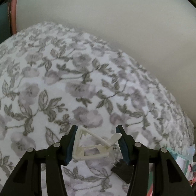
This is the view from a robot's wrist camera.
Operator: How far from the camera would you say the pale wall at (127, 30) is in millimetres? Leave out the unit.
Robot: 323
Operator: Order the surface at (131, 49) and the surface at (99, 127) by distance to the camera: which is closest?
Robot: surface at (99, 127)
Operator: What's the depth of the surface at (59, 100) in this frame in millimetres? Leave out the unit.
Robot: 200
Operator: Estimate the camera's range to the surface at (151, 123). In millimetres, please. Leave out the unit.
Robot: 244
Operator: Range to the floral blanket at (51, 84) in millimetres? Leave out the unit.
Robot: 212
